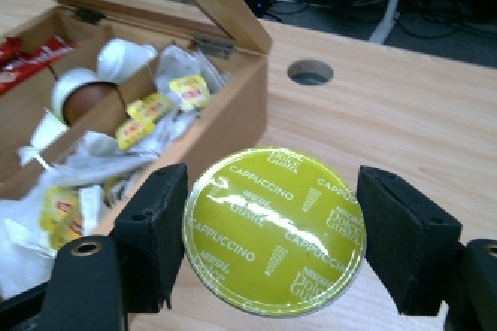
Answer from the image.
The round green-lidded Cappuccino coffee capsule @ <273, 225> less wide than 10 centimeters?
Yes.
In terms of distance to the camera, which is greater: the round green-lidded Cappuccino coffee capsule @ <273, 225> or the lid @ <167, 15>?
lid
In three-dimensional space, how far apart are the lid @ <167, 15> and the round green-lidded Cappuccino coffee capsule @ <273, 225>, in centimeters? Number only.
23.4
